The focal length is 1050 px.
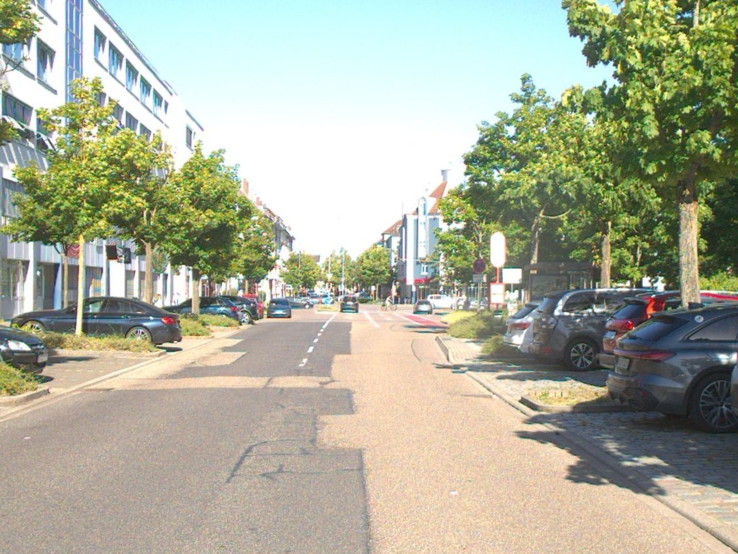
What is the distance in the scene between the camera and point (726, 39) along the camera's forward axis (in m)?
14.2

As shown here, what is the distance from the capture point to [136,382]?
1842cm

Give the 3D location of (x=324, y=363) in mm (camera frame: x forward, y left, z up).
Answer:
(23226, 989, -1834)

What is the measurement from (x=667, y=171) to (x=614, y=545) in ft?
29.8

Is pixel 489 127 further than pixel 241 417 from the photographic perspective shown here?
Yes

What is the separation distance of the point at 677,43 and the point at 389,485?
29.9 ft

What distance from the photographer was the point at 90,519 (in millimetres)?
7086

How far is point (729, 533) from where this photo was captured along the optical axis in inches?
276

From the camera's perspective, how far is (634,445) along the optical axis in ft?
35.8

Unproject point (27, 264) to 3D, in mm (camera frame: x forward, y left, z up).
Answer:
(52336, 17029, 606)

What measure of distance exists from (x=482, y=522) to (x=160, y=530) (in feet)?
7.03

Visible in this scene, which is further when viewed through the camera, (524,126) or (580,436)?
(524,126)

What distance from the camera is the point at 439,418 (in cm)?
1310

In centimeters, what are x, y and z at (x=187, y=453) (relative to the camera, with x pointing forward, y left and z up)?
(1002, 174, -160)

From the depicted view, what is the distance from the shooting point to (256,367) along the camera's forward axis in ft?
72.0

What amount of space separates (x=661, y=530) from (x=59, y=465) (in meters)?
5.26

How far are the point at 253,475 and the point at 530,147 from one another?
94.7 feet

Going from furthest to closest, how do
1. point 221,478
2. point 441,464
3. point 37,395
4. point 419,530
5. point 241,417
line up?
point 37,395 → point 241,417 → point 441,464 → point 221,478 → point 419,530

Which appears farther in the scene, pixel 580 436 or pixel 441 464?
pixel 580 436

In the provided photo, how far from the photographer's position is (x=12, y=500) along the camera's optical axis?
768cm

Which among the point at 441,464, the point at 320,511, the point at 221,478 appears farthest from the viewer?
the point at 441,464

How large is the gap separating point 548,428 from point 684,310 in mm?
2089

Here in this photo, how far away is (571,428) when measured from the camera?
40.5 ft
